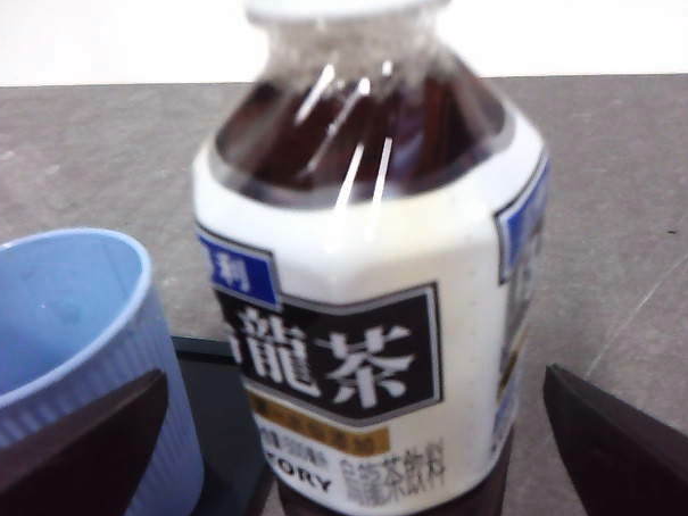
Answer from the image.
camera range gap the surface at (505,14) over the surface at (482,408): 423 mm.
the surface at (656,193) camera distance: 357 mm.
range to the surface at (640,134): 426 mm.
